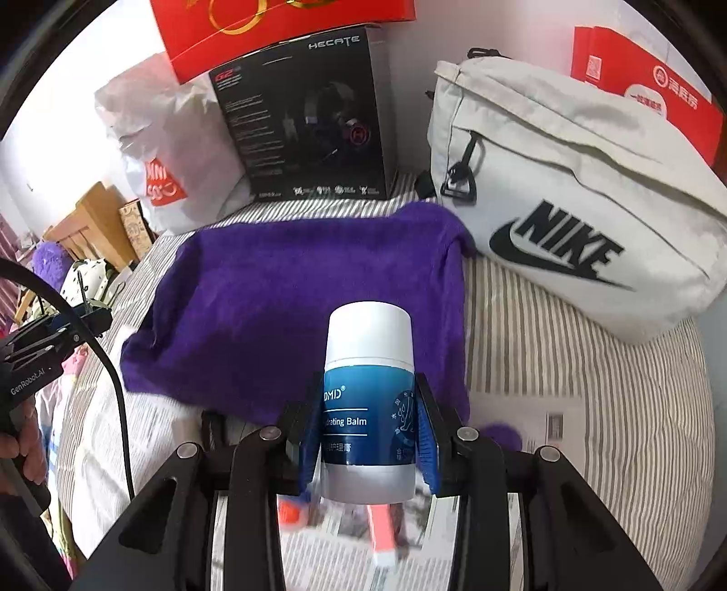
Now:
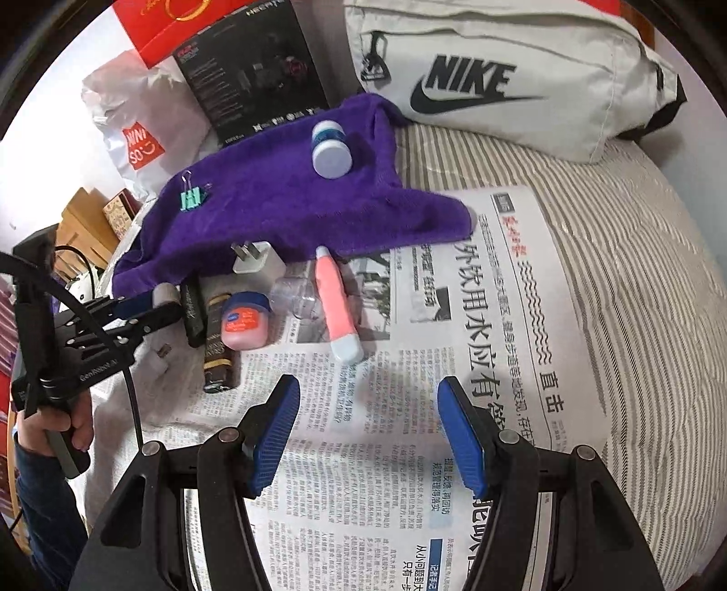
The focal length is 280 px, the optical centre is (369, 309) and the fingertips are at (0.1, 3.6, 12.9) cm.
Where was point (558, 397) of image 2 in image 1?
out of view
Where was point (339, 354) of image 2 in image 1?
[379, 562]
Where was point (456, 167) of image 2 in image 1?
[521, 349]
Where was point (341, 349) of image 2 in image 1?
[381, 559]
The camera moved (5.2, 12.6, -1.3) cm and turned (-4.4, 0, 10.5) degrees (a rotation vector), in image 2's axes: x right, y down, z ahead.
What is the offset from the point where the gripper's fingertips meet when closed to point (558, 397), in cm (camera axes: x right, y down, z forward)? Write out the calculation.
In image 1: out of view, so can't triangulate
Depth: about 11.7 cm
Right of the camera: about 9.9 cm
Down from the camera: about 4.6 cm
Offset = (right, down, depth) - fingertips = (9.9, 4.6, 11.7) - (0.1, 3.6, 12.9) = (9.8, 1.0, -1.2) cm
Would the fingertips close on that exact spot? no
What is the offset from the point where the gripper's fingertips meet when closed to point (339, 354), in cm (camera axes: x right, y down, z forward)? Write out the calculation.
In image 1: (379, 562)
Lens distortion: too large to triangulate
Depth: about 15.4 cm
Right of the camera = (x - centre x) * depth / focal length = (339 - 369) * 15.4 / 280 = -1.6 cm
Down from the camera = (y - centre y) * depth / focal length = (354 - 309) * 15.4 / 280 = 2.5 cm
Offset = (right, down, depth) - fingertips = (-1.6, 2.5, 15.4) - (0.1, 3.6, 12.9) = (-1.7, -1.1, 2.5) cm
Would the fingertips close on that exact spot? no
